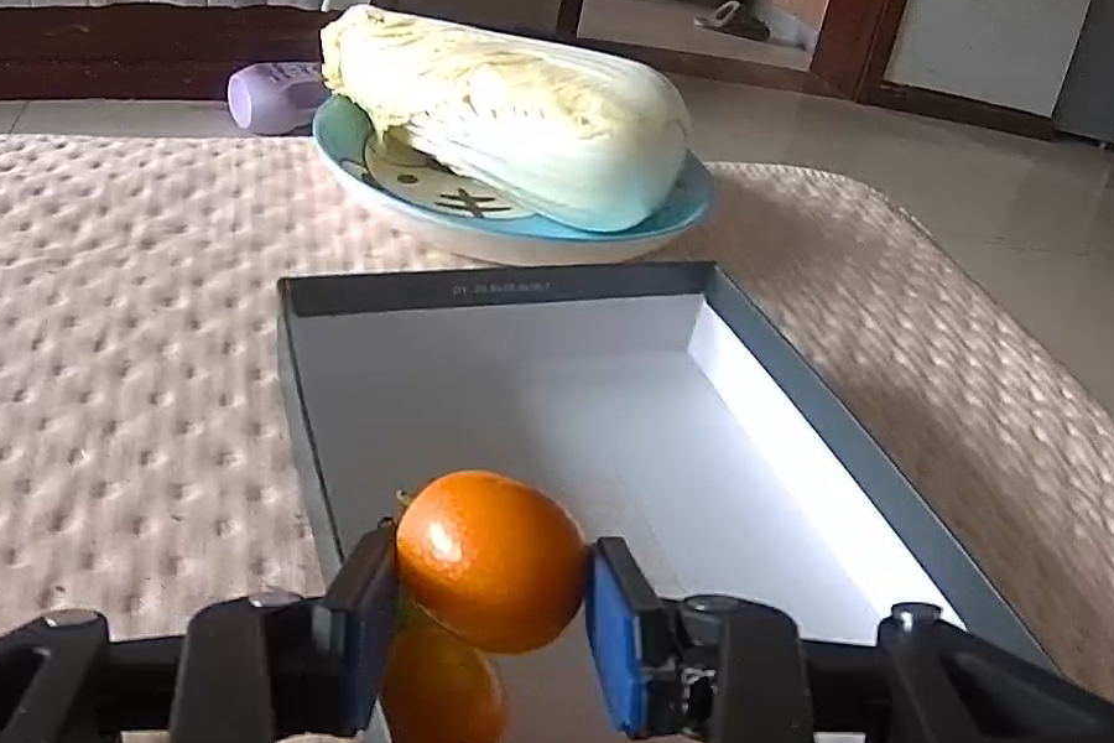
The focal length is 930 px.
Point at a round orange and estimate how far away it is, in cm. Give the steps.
Pixel: (493, 559)
Opposite edges: (448, 630), (535, 489)
Span in the image = √((535 - 448)² + (630 - 489)²) = 166 px
True span ≈ 2.6 cm
Depth = focal length · true span / span in the image = 930 · 2.6 / 166 = 14.6 cm
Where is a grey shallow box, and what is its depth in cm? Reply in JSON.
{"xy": [636, 390], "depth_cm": 35.1}
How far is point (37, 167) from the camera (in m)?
0.43
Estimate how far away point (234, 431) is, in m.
0.30
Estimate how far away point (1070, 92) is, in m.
2.70
